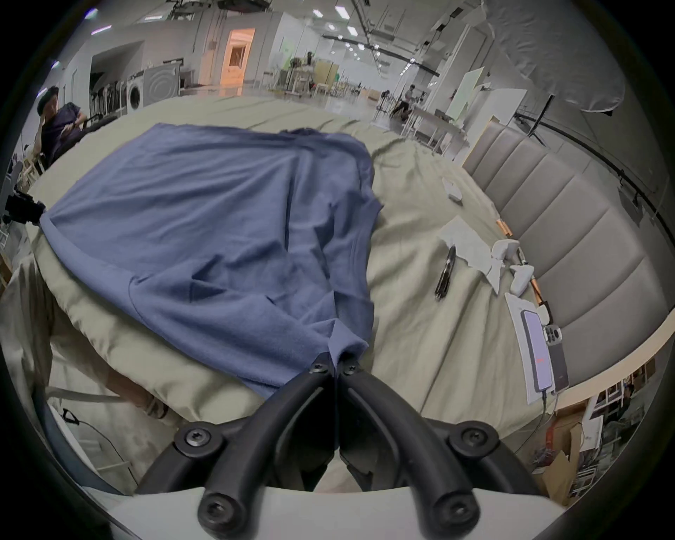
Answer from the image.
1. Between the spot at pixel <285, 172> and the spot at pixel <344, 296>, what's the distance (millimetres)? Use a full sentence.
The 3D distance between the spot at pixel <285, 172> and the spot at pixel <344, 296> comes to 223 millimeters.
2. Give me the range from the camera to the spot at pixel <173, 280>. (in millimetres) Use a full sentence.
The spot at pixel <173, 280> has a depth from the camera of 139 millimeters.
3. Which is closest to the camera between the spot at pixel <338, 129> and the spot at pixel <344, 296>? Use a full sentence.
Between the spot at pixel <338, 129> and the spot at pixel <344, 296>, the one closer to the camera is the spot at pixel <344, 296>.
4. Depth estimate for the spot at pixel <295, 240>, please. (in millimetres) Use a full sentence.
Relative to the camera, the spot at pixel <295, 240> sits at a depth of 212 millimeters.
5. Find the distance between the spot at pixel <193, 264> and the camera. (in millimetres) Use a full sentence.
From the lens, the spot at pixel <193, 264> is about 157 millimeters away.
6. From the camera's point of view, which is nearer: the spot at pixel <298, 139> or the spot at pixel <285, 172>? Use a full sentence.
Between the spot at pixel <298, 139> and the spot at pixel <285, 172>, the one more in the foreground is the spot at pixel <285, 172>.
